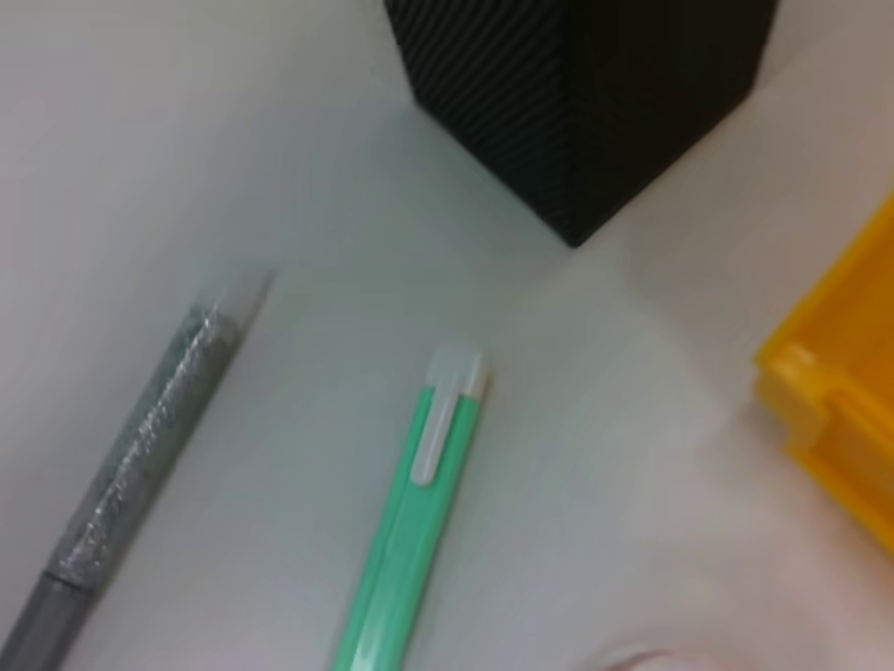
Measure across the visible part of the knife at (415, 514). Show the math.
Physical size ≈ 1.5 cm
Opposite edges: (384, 505), (444, 524)
Apparent size = sqrt((444 - 384)^2 + (524 - 505)^2) = 63 px
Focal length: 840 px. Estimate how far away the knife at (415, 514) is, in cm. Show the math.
Distance from the camera = focal length * physical size / apparent size = 840 * 1.5 / 63 = 20.0 cm
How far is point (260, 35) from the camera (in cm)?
27.2
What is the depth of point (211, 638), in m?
0.212
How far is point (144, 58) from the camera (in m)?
0.275
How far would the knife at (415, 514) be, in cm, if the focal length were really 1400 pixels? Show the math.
Distance from the camera = focal length * physical size / apparent size = 1400 * 1.5 / 63 = 33.3 cm
